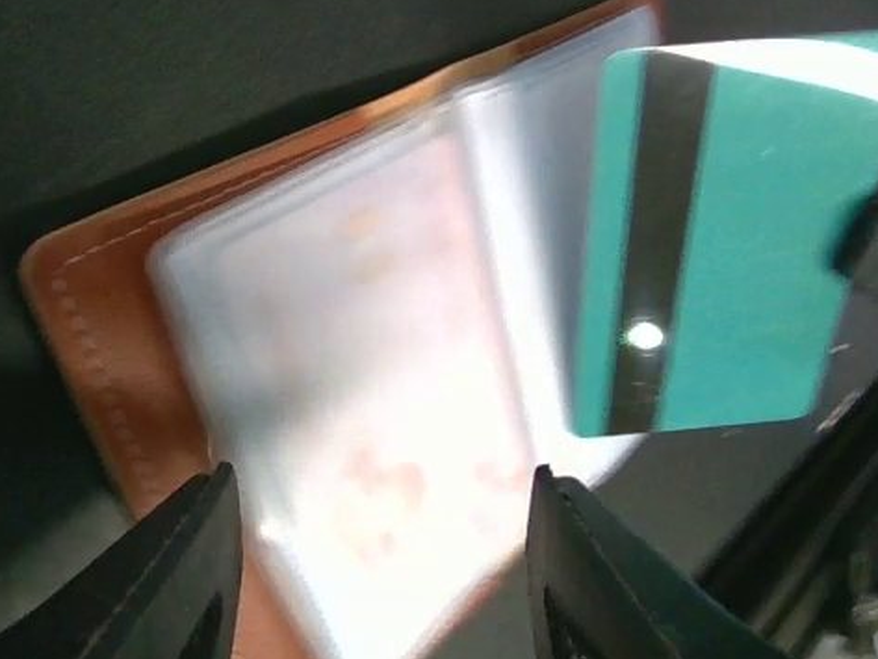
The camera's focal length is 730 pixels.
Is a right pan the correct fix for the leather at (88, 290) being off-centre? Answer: No
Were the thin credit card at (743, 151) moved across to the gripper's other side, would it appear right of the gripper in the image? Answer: No
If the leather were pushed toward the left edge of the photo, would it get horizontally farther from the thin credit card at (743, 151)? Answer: Yes
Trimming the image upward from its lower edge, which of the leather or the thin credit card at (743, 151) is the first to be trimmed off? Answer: The leather
